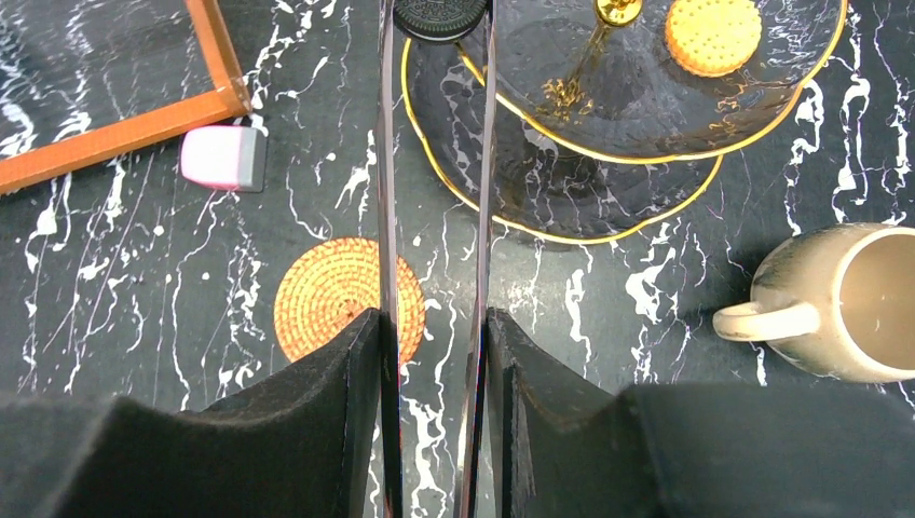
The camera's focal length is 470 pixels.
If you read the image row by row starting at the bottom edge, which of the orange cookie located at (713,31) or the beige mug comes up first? the beige mug
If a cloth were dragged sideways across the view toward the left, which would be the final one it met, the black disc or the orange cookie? the black disc
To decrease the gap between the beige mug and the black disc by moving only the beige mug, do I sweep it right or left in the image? left
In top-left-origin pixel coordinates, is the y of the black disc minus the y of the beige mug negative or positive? negative
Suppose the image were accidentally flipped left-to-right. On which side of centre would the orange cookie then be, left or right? left
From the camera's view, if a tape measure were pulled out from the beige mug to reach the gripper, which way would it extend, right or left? left
